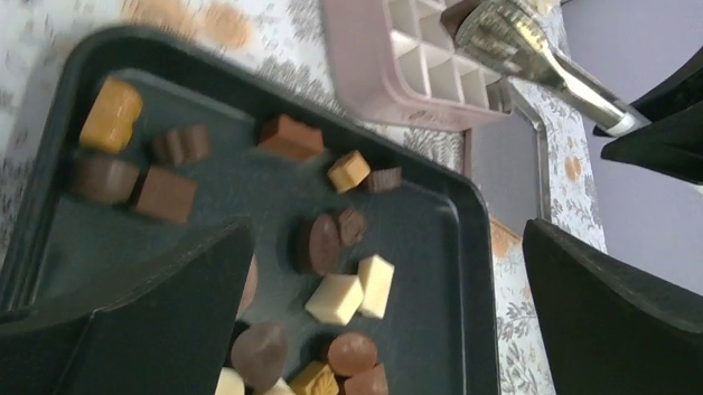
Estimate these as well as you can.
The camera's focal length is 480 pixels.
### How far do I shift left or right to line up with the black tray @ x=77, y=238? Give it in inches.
From here, 5.2 inches left.

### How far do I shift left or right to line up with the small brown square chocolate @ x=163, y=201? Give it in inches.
From here, 4.0 inches left.

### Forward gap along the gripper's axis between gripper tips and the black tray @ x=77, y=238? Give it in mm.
Something like 24 millimeters.

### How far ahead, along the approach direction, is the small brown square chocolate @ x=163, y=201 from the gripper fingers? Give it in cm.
About 4.5 centimeters, forward only.

